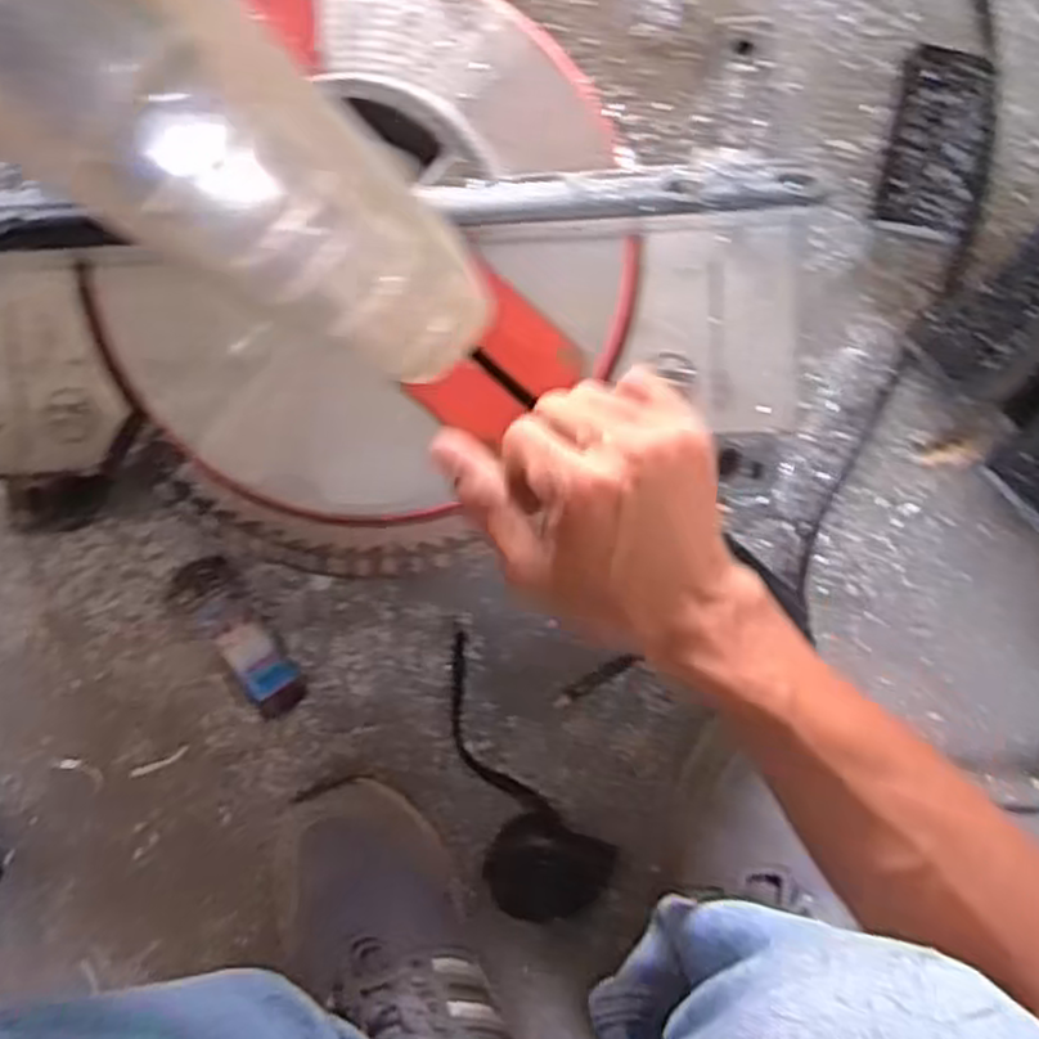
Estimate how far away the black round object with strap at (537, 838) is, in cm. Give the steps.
Edges: (451, 642), (612, 875)
True size: about 17.6 cm
Size in pixels = sqrt((612 - 451)^2 + (875 - 642)^2) = 283 px
Focal length: about 970 px
Depth = focal length * true size / size in pixels = 970 * 17.6 / 283 = 60.3 cm
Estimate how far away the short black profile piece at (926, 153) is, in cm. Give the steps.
Edges: (959, 51), (921, 229)
True size: about 10.2 cm
Size in pixels = sqrt((959 - 921)^2 + (229 - 51)^2) = 182 px
Depth = focal length * true size / size in pixels = 970 * 10.2 / 182 = 54.4 cm
